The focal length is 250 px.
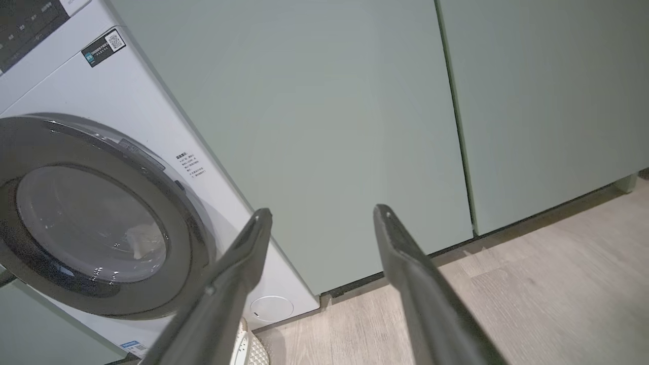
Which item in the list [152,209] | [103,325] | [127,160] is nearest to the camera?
[127,160]

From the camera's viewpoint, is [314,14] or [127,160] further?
[127,160]

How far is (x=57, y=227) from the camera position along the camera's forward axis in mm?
510

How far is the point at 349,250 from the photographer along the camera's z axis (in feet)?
1.85

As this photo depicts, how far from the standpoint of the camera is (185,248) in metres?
0.48

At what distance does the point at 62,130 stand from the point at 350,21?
461mm

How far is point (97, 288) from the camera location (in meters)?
0.54

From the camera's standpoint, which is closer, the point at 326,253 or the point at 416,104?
the point at 416,104

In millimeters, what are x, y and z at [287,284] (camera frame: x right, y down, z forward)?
(-84, 249, 601)

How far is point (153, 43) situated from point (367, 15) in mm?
307

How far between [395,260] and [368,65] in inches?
14.54

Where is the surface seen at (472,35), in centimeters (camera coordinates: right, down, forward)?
(23.8, -23.2, 37.6)

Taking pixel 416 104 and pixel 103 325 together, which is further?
pixel 103 325

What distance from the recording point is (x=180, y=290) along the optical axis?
1.733 feet

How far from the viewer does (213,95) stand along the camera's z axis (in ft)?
1.24

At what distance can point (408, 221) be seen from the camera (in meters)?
0.54

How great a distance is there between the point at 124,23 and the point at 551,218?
997 millimetres

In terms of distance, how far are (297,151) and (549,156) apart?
52.8 centimetres

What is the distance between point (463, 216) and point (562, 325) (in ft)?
0.89

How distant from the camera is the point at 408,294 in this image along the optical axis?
2.89 inches

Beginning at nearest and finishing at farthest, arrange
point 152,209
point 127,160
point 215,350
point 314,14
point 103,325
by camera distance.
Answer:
point 215,350 < point 314,14 < point 127,160 < point 152,209 < point 103,325

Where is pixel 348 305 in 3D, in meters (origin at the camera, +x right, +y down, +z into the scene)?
(0.072, 0.334, 0.668)

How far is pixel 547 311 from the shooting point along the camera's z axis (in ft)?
1.56
